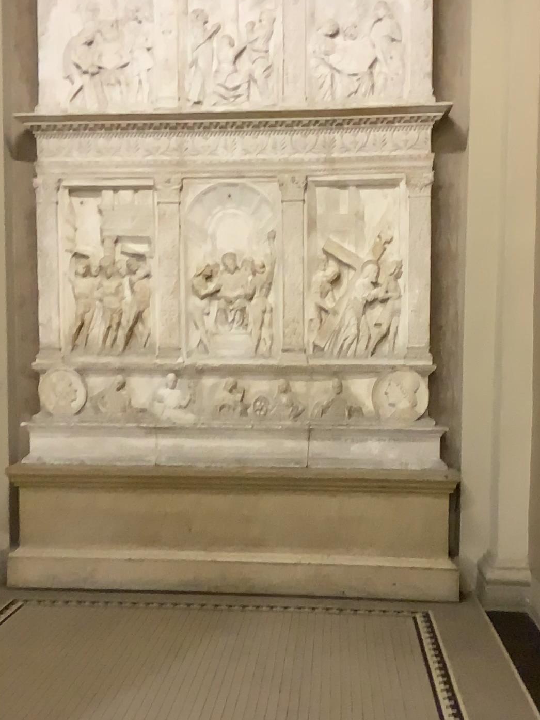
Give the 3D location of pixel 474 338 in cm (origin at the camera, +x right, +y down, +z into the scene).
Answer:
(123, -13, 500)

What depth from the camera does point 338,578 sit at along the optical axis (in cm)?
485

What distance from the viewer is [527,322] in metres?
4.69

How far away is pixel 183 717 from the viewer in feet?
10.9

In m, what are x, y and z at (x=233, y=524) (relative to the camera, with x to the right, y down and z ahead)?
(-0.22, 0.99, 4.95)

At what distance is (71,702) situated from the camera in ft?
11.3

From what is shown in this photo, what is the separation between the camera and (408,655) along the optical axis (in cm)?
398

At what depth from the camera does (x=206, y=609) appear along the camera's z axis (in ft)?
15.3

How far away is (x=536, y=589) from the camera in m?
4.64

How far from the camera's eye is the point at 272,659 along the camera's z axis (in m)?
3.95

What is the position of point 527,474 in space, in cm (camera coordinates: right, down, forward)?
(149, 66, 472)

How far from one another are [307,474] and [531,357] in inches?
57.4

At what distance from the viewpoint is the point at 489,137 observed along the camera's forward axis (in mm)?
5031
